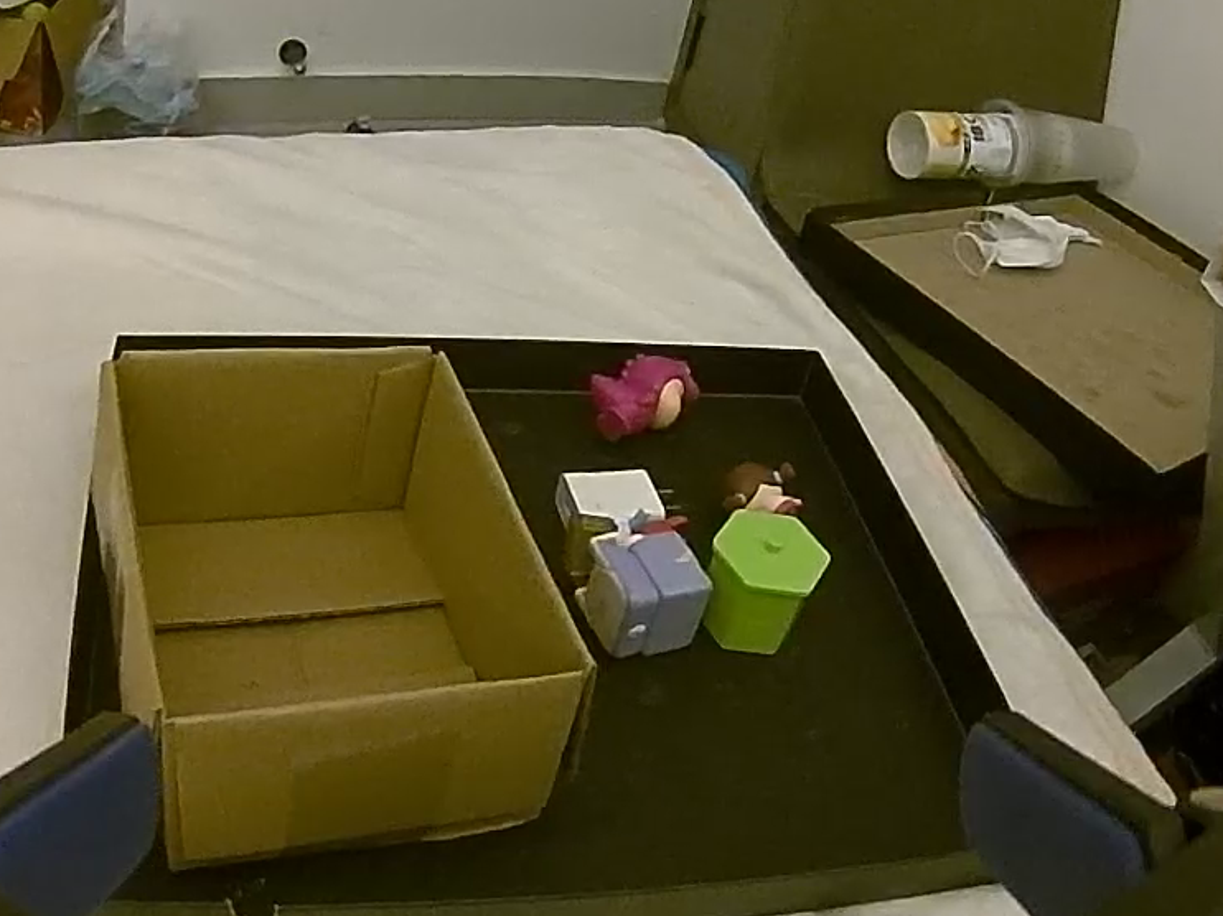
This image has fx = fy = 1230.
### In actual dimensions, is the green bin toy or the cardboard box seen at (348, 643) shorter in length?
[1] the green bin toy
[2] the cardboard box
[1] the green bin toy

### To bring the black tray seen at (732, 785) to the cardboard box seen at (348, 643), is the motion to the right or to the left in the image?
[1] right
[2] left
[2] left

### Imagine someone sliding the cardboard box seen at (348, 643) over to the green bin toy. Right or left, in the image?
[1] right
[2] left
[1] right

### Relative to the photo, should the cardboard box seen at (348, 643) be pushed down or up so it arrives at the black tray seen at (732, 785)?
[1] down
[2] up
[1] down

